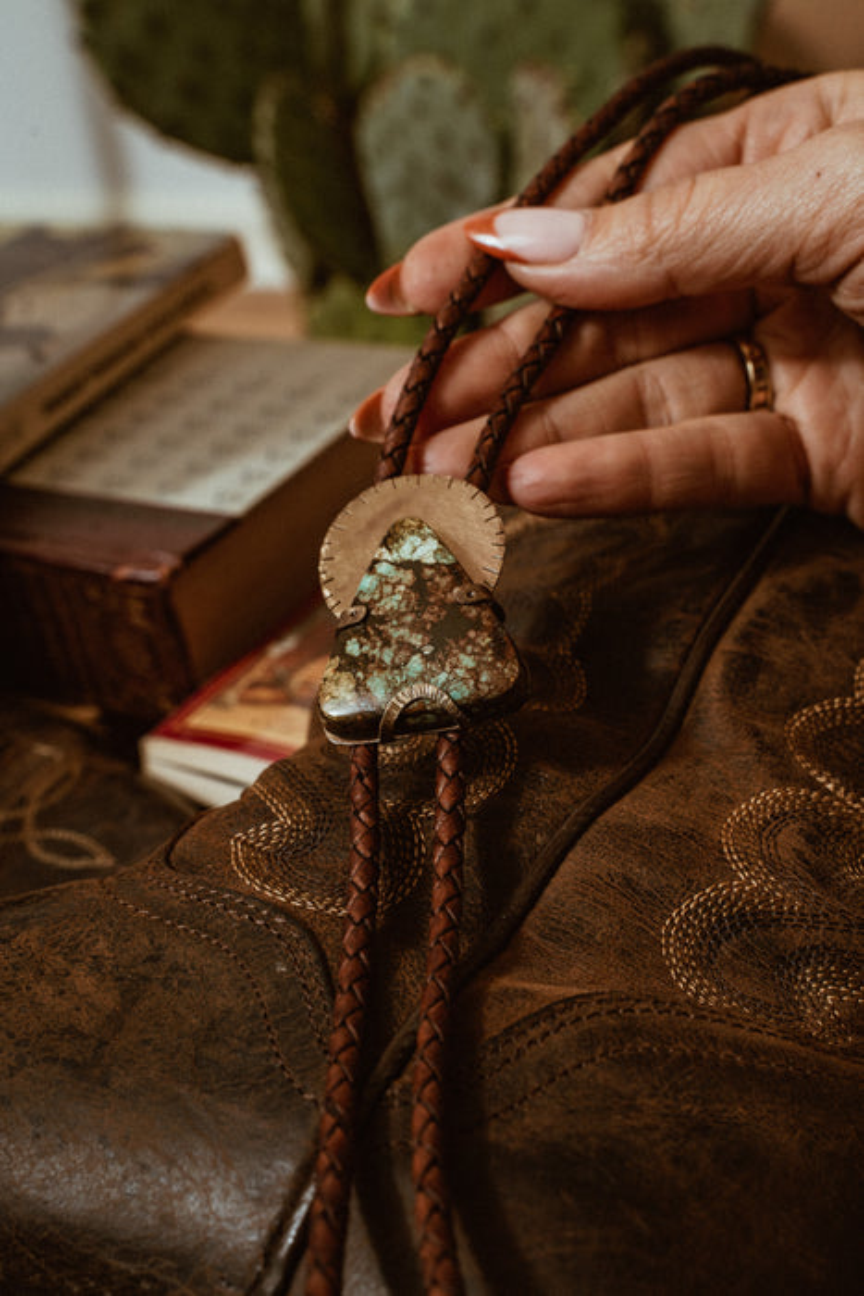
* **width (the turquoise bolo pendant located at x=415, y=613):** 0.038m
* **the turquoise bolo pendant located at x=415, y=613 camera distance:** 0.324m
